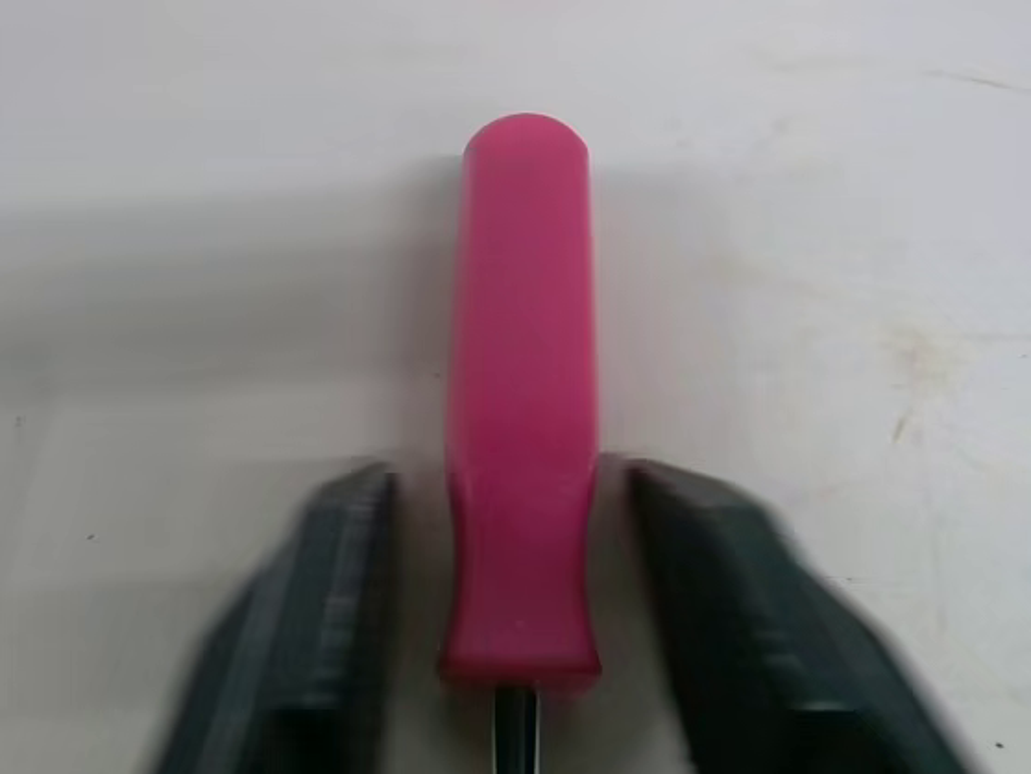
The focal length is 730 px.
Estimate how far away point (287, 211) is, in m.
0.129
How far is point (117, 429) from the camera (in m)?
0.115
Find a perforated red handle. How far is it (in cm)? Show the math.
Pixel: (523, 324)
Opposite edges: (449, 401), (595, 401)
Size in pixels = 595 - 449 = 146 px
Actual size ≈ 2.0 cm
Distance from the camera = focal length · actual size / size in pixels = 730 · 2.0 / 146 = 10.0 cm
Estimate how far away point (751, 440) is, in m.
0.110
